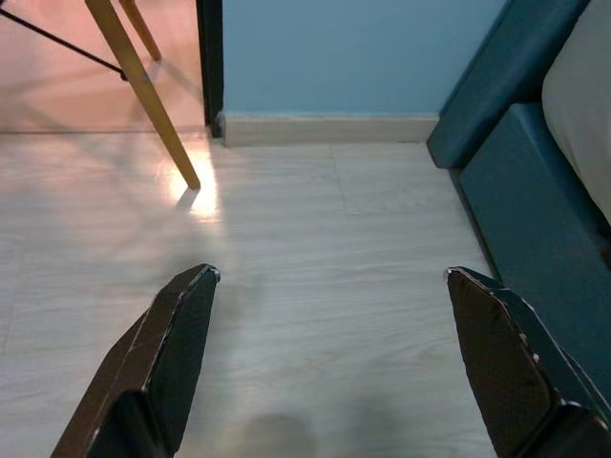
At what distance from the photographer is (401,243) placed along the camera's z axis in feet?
2.532

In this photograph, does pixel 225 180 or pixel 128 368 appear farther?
pixel 225 180

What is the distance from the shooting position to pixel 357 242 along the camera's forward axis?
2.487 feet

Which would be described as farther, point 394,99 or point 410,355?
point 394,99

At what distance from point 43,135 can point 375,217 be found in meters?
0.695

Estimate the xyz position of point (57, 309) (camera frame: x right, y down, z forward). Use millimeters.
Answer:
(-383, 125, 595)

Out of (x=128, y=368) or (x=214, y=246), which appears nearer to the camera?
(x=128, y=368)

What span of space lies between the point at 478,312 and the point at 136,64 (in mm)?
611

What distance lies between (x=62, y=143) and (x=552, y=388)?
92.3 centimetres

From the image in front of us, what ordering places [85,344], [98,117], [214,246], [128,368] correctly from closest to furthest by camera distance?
[128,368] → [85,344] → [214,246] → [98,117]

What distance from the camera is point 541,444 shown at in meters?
0.069

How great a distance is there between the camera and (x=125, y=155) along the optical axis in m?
0.793

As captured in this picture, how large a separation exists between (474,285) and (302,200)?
0.703 metres

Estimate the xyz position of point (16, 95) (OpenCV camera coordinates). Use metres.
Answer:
(-0.628, -0.284, 0.841)

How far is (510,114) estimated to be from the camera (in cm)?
67.2

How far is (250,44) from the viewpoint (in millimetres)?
662

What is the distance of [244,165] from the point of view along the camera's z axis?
2.693 ft

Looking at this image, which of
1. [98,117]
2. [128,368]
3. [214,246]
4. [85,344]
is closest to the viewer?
[128,368]

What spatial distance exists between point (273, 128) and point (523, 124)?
1.540 ft

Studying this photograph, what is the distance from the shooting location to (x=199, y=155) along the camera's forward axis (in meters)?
0.823

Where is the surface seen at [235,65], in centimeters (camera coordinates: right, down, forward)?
(-13.1, -28.9, 69.6)

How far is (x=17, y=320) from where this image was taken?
57.9 centimetres

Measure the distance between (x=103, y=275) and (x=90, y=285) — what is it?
0.025 metres
